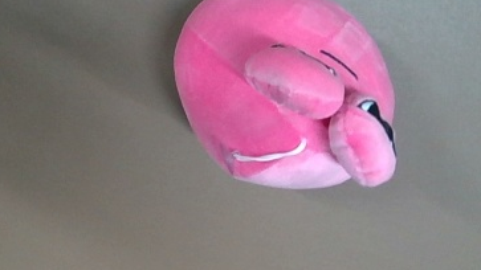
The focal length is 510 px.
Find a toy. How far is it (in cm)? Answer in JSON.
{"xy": [288, 95], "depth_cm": 29.6}
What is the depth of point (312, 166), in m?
0.364
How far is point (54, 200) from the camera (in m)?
0.568
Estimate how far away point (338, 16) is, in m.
0.372
